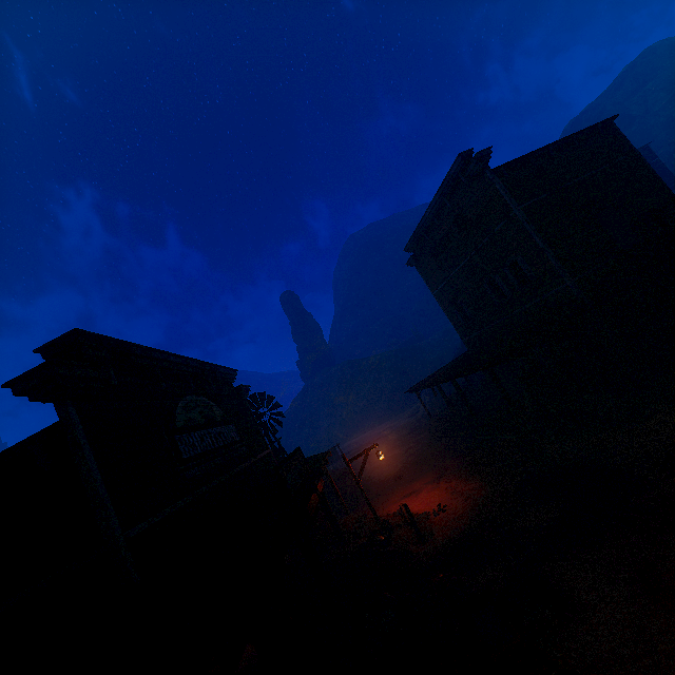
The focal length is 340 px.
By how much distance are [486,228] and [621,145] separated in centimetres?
778

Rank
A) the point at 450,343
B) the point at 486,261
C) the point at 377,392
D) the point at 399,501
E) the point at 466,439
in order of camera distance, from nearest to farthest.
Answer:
the point at 399,501 → the point at 486,261 → the point at 466,439 → the point at 377,392 → the point at 450,343

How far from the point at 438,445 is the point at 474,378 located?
38.4 ft

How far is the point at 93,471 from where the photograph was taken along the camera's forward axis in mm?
5613

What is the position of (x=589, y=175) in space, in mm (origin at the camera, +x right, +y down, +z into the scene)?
(12088, -7780, 16219)

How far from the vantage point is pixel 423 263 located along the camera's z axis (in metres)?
24.1

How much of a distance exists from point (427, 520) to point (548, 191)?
15387 millimetres

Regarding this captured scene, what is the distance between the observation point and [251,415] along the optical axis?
1534 cm

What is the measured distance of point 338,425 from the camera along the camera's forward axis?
6016 cm

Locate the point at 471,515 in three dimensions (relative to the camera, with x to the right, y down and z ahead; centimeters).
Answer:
(446, 590, 1120)

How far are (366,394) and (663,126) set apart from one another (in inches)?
2721

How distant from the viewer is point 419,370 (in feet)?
190

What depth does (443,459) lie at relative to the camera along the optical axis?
727 inches

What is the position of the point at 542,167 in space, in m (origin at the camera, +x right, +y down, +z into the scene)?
(9.75, -8.10, 16.05)

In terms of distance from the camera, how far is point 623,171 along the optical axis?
16.5 metres

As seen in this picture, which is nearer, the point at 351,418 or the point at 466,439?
the point at 466,439

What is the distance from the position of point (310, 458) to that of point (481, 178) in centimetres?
1523

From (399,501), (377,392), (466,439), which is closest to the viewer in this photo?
(399,501)

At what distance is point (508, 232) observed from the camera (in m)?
16.2

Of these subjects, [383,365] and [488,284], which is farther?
[383,365]

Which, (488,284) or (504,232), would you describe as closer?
(504,232)

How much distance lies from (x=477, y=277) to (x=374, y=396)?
134 feet

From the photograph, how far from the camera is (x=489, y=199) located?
16344 millimetres
